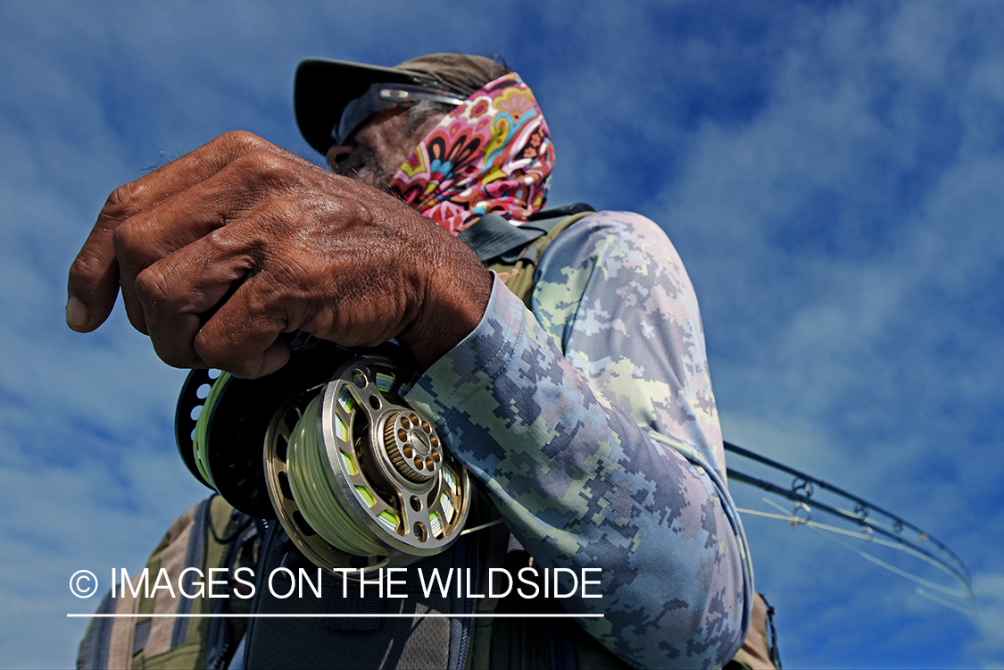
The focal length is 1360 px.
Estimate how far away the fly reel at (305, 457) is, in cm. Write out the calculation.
Endpoints: (185, 463), (459, 463)
Physical size: about 13.2 cm
Apparent size = 459 - 185 = 274 px
Depth = focal length * physical size / apparent size = 1360 * 13.2 / 274 = 65.5 cm
